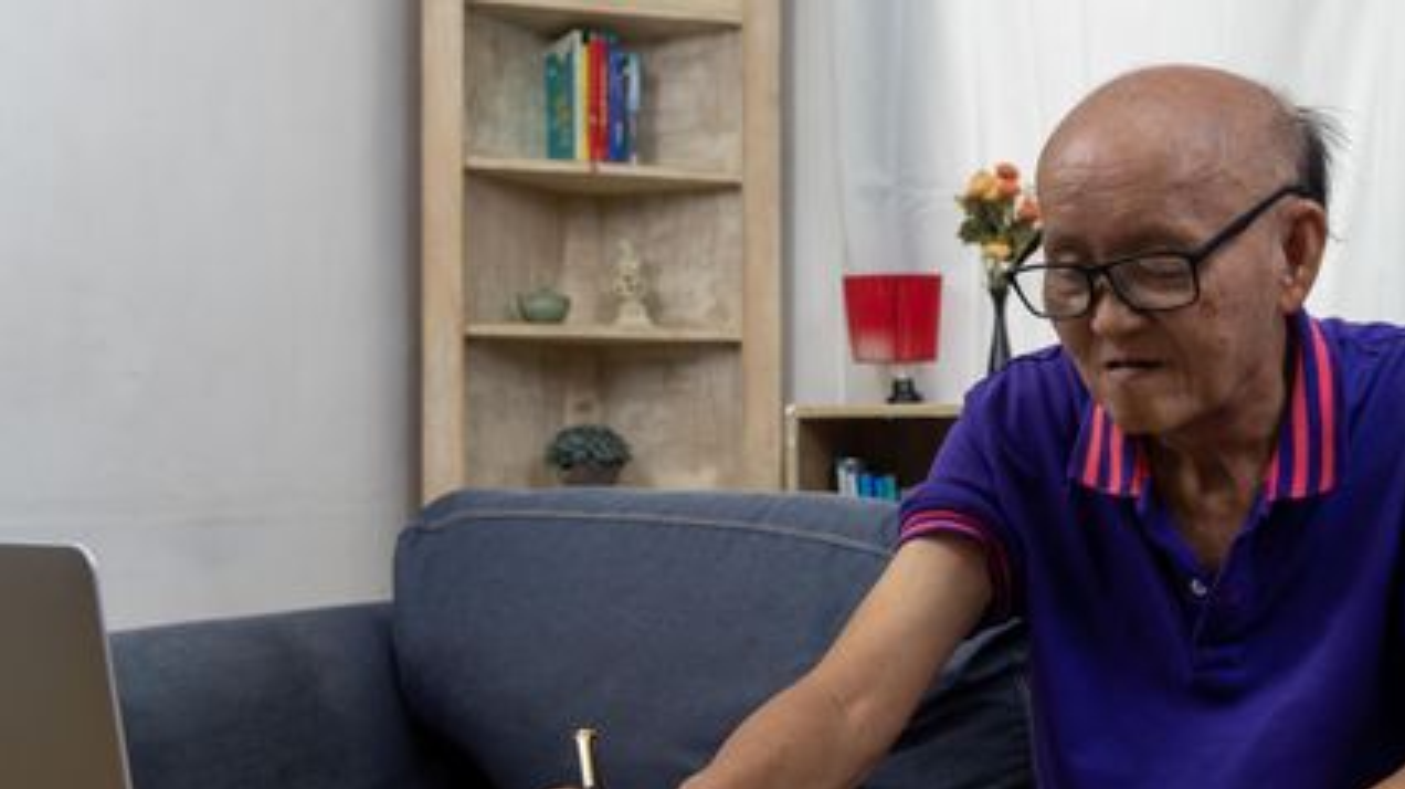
camera-to-eyeglasses distance	1.61 m.
approx. length of the eyeglasses	0.17 m.
